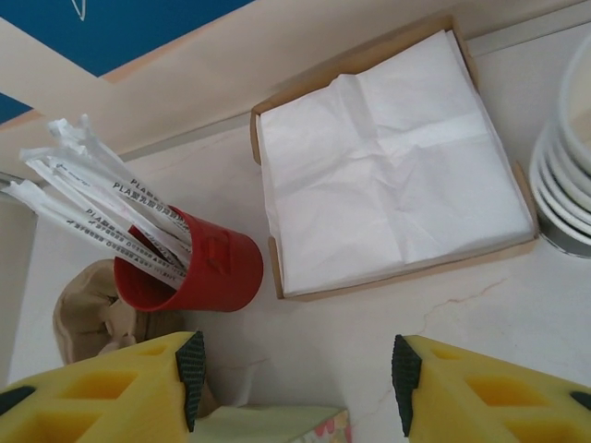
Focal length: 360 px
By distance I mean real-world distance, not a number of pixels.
Going straight from point (425, 53) to point (56, 269) covers 60.1 cm.
Measured point to point, point (176, 33) and point (174, 106) are 12.7 cm apart.
The depth of point (56, 269) exceeds that of point (176, 33) by 22.0 cm.
As far as I can tell, point (167, 48) is 37.2 cm from the camera.
The depth of point (174, 106) is 46.9 cm.
The z-distance from the camera to point (425, 53) is 32.5 cm.
